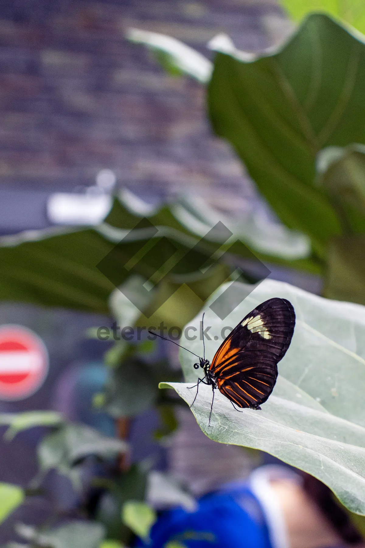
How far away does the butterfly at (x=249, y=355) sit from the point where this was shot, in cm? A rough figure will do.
About 20 cm from the camera.
